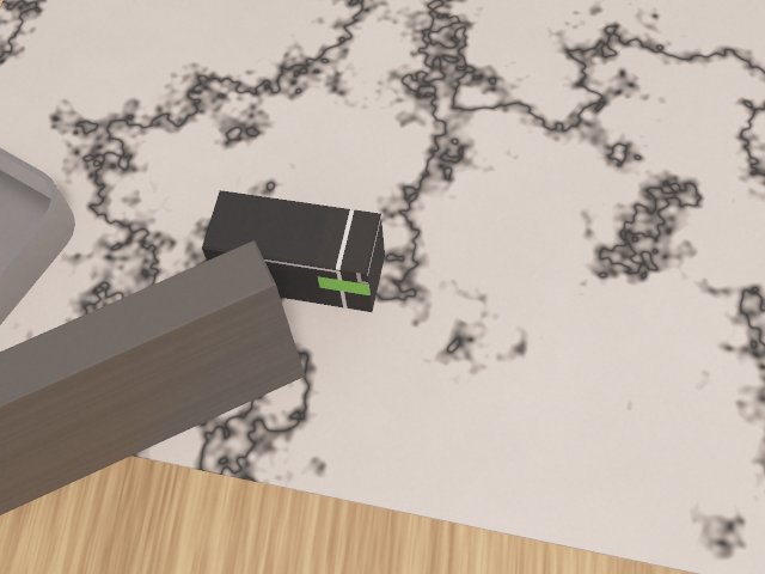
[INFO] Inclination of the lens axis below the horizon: 64°
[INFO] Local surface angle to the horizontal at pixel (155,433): 90°
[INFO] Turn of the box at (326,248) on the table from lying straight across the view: 11°
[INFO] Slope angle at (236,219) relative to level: 0°
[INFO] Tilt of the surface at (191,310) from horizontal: 1°
